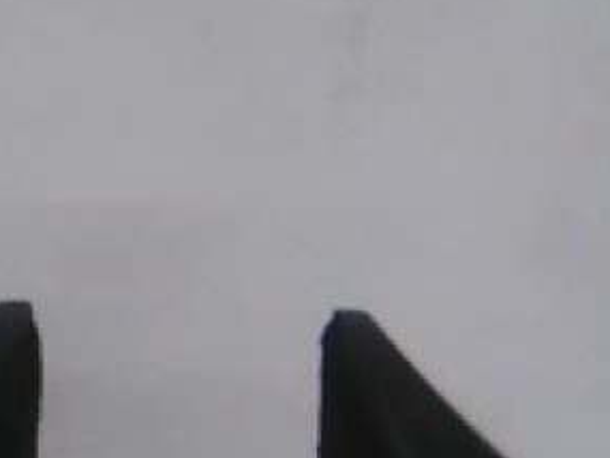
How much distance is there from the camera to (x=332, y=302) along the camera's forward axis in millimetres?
246

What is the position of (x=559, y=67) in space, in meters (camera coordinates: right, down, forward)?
(0.065, -0.042, 0.288)

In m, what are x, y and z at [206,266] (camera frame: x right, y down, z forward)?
(-0.022, 0.008, 0.248)

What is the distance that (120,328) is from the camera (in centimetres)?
23.8

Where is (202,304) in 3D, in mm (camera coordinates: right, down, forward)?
(-23, 17, 243)

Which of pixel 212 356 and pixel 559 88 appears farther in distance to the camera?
pixel 559 88

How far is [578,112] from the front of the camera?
0.920 ft

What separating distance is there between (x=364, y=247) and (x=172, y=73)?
70 mm

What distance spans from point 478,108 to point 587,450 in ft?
0.290

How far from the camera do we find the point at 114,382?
9.12 inches

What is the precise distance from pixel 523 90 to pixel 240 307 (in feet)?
0.313

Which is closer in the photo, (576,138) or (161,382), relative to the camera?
(161,382)

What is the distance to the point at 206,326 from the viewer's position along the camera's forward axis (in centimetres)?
24.0

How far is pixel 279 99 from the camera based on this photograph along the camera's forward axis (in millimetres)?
277

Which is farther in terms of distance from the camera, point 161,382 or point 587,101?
point 587,101

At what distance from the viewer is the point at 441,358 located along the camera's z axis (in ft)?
0.788

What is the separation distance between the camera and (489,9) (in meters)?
0.299

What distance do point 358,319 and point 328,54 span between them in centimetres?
7.8

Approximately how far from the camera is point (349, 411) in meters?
0.109

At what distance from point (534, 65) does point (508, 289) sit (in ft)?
0.225

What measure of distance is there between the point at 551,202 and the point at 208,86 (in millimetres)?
87
